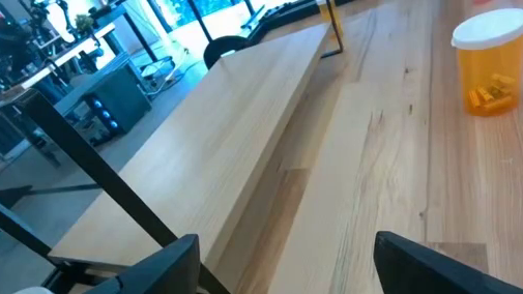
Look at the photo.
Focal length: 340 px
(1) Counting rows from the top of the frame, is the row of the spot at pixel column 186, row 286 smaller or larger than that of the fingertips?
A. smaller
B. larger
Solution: B. larger
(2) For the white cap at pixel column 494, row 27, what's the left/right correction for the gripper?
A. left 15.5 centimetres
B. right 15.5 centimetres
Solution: B. right 15.5 centimetres
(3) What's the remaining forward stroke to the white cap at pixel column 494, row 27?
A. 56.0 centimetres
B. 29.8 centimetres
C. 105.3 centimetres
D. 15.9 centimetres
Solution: D. 15.9 centimetres
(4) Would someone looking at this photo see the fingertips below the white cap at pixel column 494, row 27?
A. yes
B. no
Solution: A. yes
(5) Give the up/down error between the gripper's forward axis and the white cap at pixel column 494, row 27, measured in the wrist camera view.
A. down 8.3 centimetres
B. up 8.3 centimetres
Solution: B. up 8.3 centimetres
